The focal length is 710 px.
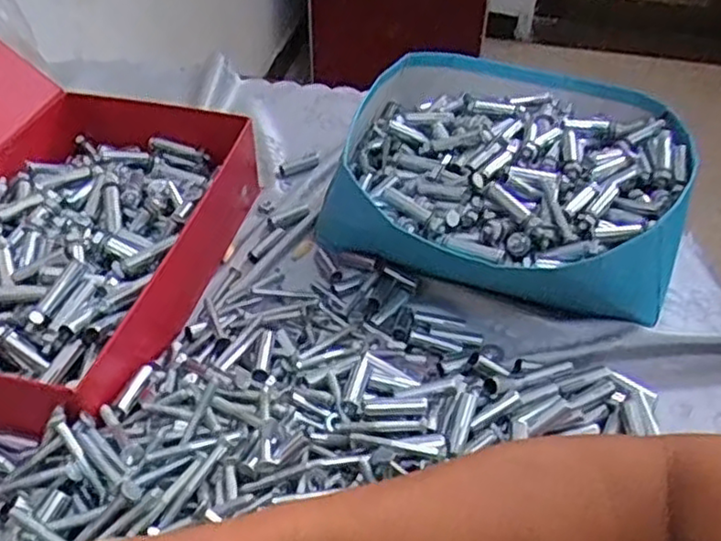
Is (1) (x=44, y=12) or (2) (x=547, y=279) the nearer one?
(2) (x=547, y=279)

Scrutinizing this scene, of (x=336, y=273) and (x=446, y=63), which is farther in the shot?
(x=446, y=63)

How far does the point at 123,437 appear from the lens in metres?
0.394

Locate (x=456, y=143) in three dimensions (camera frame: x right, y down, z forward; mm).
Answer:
(78, -105, 582)

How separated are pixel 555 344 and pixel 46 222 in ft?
1.247

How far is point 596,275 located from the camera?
19.60 inches

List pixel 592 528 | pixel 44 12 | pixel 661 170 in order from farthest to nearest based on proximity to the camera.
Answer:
pixel 44 12
pixel 661 170
pixel 592 528

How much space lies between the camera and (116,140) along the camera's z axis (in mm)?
644

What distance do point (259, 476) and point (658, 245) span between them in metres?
0.321

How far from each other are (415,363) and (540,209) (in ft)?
0.473

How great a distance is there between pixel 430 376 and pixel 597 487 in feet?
0.572

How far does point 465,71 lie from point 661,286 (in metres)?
0.281

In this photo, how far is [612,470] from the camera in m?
0.335

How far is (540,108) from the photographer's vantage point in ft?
2.157

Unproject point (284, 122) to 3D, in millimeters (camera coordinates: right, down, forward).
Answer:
(-79, -153, 736)

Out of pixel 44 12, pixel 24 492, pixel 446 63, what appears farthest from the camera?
pixel 44 12

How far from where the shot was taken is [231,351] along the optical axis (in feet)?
1.620

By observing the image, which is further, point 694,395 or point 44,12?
point 44,12

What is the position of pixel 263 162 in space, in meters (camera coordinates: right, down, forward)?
(-0.092, -0.104, 0.680)

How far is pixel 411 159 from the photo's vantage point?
582mm

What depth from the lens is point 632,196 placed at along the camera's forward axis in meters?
0.547

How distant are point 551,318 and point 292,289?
0.202 m

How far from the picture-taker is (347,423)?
0.422 metres
